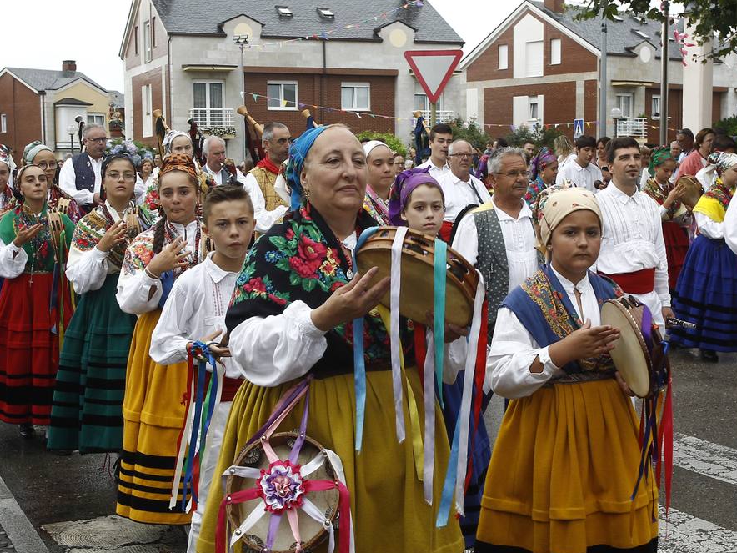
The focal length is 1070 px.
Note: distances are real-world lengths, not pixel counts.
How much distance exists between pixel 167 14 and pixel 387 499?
152 feet

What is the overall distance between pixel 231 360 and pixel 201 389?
1.47 feet

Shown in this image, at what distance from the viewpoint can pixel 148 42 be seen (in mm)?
49781

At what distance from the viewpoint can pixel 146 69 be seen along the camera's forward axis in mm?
50874

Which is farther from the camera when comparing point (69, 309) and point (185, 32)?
point (185, 32)

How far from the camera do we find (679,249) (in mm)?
12915

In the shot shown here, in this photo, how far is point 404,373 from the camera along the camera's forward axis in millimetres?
3327

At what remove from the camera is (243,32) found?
45625 millimetres

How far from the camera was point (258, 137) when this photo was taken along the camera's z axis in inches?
432

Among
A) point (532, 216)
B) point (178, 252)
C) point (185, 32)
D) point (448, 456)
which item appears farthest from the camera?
point (185, 32)

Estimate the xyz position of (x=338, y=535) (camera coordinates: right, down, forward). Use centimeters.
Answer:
(-9, 76, 316)

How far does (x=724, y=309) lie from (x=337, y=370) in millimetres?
8123

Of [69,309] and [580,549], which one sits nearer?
[580,549]

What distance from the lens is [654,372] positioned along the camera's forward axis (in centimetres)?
394

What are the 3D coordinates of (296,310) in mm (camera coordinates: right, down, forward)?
(-208, 99, 3109)

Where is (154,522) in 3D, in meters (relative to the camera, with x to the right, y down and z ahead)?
(-1.11, 1.27, 5.57)

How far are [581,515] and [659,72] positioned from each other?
45208mm

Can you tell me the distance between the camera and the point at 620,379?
3.99 metres

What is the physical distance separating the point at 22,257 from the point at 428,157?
6.02m

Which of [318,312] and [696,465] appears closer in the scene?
[318,312]

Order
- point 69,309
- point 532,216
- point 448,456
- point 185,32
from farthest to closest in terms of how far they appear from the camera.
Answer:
point 185,32 > point 69,309 > point 532,216 > point 448,456

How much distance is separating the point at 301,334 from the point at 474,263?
12.1 ft

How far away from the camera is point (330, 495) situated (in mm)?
3171
